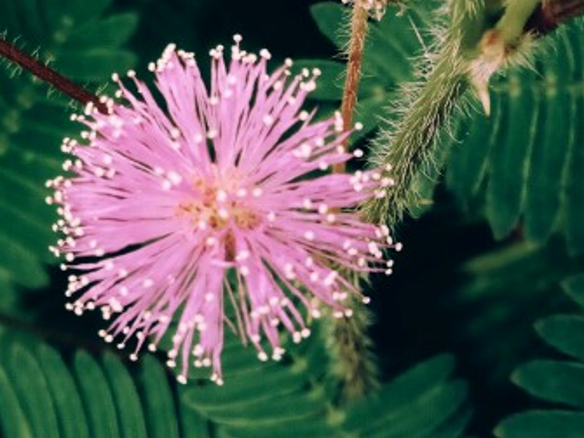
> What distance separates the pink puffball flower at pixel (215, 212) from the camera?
Estimated at 103 millimeters.
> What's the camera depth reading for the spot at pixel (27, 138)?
The depth is 124 millimeters.
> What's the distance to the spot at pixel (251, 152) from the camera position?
106 millimeters.
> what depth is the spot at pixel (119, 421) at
Maybe 121 millimeters.
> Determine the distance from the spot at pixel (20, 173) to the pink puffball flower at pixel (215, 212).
25 millimeters
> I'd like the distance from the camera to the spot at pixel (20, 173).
Estimated at 124 millimeters.
